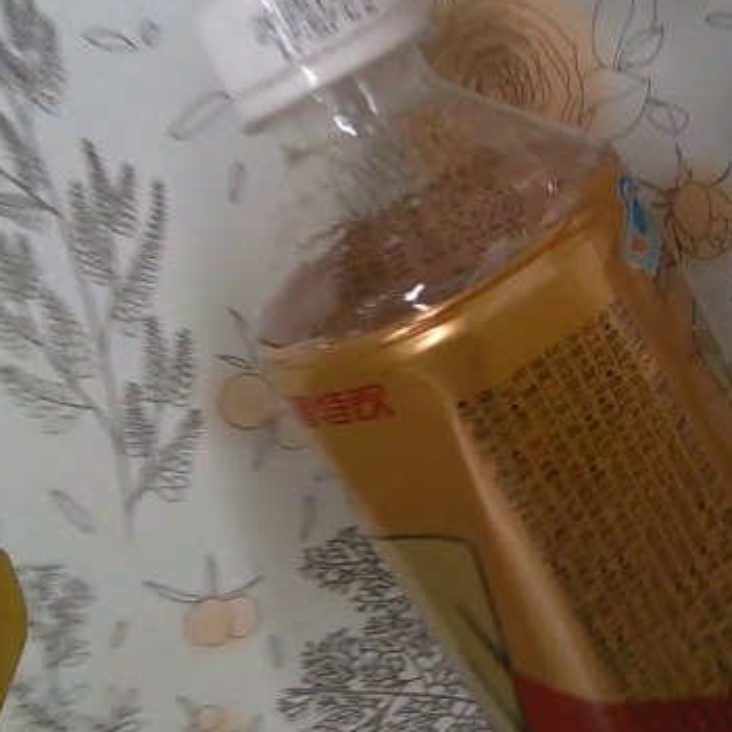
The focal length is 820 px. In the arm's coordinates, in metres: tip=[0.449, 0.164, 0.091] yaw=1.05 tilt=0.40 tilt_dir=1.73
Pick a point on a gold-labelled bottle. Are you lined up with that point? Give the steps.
Gold-labelled bottle: pixel (576, 459)
Where the gripper would land: (374, 499)
Error right in the picture ≈ 0.025 m
Error up in the picture ≈ 0.007 m
Picture right, in the arm's axes = (cos(yaw), sin(yaw)) = (cos(1.05), sin(1.05)) = (0.498, 0.867)
Picture up, in the arm's axes = (-sin(yaw), cos(yaw)) = (-0.867, 0.498)
Move = error right * picture right + error up * picture up = 0.025 * (0.498, 0.867) + 0.007 * (-0.867, 0.498) = (0.006, 0.025) m
Target = tip + move = (0.449, 0.164) + (0.006, 0.025) = (0.455, 0.189) m
Distance to move = sqrt(0.006^2 + 0.025^2) = 0.026 m
Lined up (within 0.02 m)? 0.026 >= 0.02, so no
